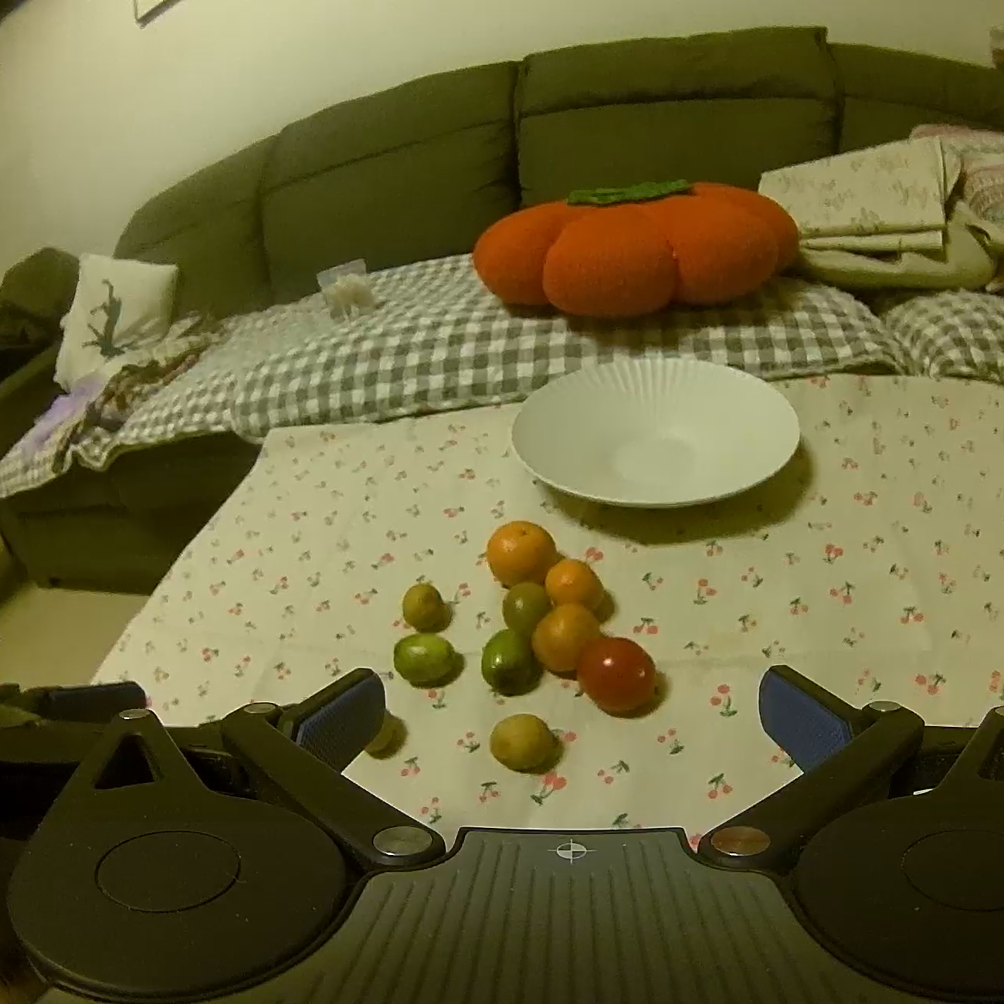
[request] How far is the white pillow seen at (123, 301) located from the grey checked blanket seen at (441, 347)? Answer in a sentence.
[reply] In the real scene, the white pillow seen at (123, 301) and the grey checked blanket seen at (441, 347) are separated by 40.2 inches, point to point.
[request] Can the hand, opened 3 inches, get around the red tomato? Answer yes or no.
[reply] Yes.
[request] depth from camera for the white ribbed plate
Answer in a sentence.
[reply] The white ribbed plate has a depth from the camera of 17.8 inches.
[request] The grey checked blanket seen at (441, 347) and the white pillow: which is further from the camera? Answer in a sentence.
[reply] Of the two, the grey checked blanket seen at (441, 347) and the white pillow, the farther is the white pillow.
